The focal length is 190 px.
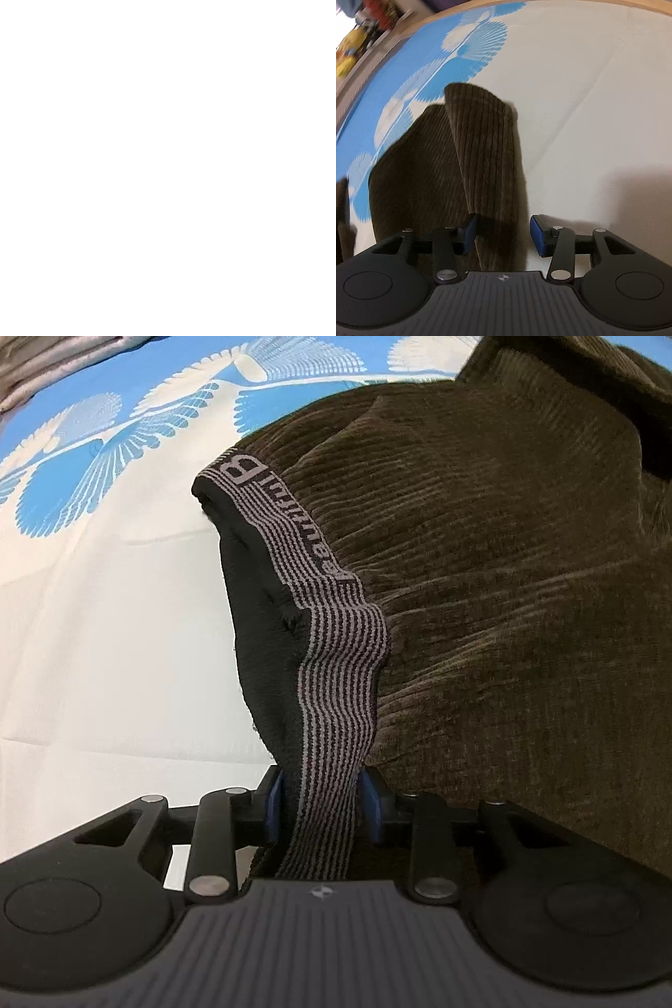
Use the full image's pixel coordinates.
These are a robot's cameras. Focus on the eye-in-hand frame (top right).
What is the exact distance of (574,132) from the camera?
17.5 cm

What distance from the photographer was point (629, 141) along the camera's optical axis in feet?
0.47

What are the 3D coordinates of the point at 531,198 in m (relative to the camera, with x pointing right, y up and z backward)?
(0.024, -0.027, -0.169)

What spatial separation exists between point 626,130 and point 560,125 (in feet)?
0.22

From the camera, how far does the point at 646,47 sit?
0.16 meters

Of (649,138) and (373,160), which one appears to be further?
(373,160)

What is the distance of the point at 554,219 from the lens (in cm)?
15.4

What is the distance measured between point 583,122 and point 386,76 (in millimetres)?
799

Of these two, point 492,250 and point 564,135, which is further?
point 564,135

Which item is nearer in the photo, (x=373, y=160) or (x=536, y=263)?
(x=536, y=263)

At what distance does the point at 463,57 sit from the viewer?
34.8cm

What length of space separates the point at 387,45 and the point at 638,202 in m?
1.42

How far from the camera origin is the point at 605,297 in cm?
4.1

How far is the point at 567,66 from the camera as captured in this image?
209 mm

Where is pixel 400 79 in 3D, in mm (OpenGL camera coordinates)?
(-326, 282, -499)

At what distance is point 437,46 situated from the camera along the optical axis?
0.46 m

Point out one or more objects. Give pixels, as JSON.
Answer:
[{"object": "yellow toy", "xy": [345, 56]}, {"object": "pant leg", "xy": [480, 155]}]

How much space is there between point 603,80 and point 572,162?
0.10m
